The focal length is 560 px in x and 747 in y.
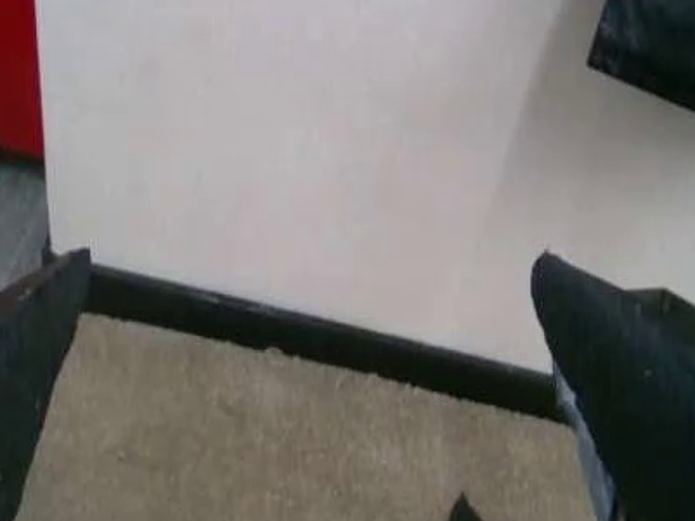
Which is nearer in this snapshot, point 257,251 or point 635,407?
point 635,407

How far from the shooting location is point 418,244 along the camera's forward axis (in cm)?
60.5

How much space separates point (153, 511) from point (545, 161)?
448 millimetres

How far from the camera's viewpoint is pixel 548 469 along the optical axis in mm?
694

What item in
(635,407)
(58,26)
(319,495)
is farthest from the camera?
(319,495)

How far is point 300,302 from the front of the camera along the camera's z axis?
0.641 meters

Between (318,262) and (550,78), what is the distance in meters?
0.258

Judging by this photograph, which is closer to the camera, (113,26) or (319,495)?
(113,26)

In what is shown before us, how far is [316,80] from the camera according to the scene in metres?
0.508

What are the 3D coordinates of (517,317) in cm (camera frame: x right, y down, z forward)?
(18.9, 4.9, 66.3)

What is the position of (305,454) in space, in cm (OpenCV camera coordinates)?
(-4.5, 15.7, 60.2)

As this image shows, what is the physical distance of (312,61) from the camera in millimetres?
498

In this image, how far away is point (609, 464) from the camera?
101 mm

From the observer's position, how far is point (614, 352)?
100mm

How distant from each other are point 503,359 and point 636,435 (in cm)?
61.9

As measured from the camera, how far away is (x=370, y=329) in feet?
2.182

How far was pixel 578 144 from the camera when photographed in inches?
21.79

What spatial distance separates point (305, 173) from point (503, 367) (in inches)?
12.34

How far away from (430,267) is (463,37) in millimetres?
195

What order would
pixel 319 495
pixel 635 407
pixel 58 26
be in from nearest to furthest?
pixel 635 407
pixel 58 26
pixel 319 495

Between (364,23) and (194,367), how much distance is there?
336 millimetres

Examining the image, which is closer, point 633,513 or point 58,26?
point 633,513

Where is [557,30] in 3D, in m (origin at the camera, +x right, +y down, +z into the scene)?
(0.174, -0.145, 0.498)
